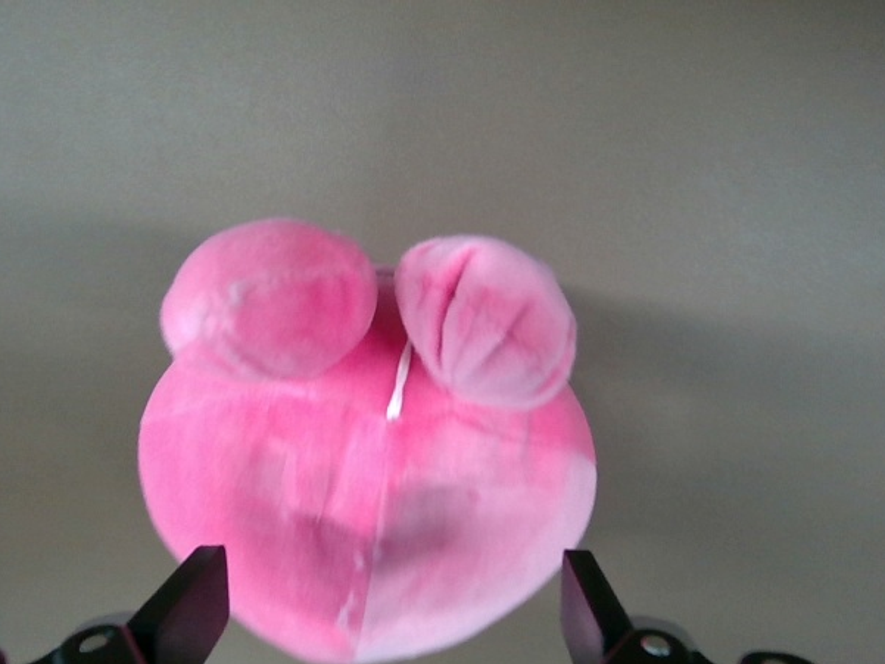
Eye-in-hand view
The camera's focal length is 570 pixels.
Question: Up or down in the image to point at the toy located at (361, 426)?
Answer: Up, in its own frame.

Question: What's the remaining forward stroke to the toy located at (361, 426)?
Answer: 0.3in more.

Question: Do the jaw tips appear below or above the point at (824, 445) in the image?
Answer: The jaw tips appear below the point at (824, 445) in the image.

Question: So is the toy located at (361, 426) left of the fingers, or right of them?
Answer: I'd say left.

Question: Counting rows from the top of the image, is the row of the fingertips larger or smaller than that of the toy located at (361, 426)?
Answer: The row number is larger for the fingertips.

